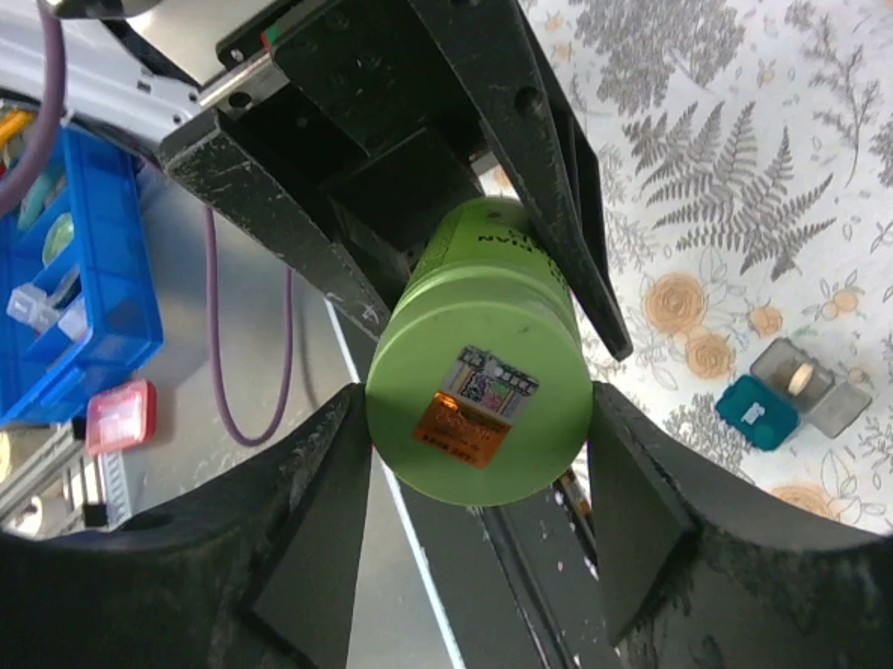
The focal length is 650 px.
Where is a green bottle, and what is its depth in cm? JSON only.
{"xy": [478, 386], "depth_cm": 13.5}
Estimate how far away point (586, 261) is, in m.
0.186
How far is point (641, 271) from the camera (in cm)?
43.9
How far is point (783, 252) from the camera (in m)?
0.393
